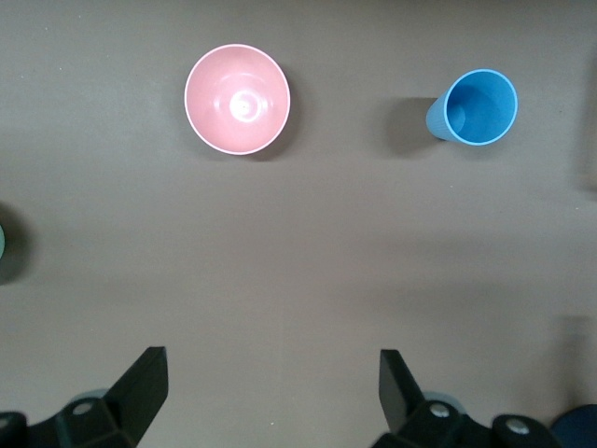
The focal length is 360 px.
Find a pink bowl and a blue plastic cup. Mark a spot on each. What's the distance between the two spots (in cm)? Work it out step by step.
Pink bowl: pixel (237, 92), depth ≈ 49.3 cm
Blue plastic cup: pixel (476, 111), depth ≈ 47.6 cm
Difference across the image ≈ 32.1 cm
Depth difference = 49.3 - 47.6 = 1.7 cm
Distance = √(difference across the image² + depth difference²) = √(32.1² + 1.7²) = 32.1 cm
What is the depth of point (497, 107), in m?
0.433
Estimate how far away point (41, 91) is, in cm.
51.2
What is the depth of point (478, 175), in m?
0.520
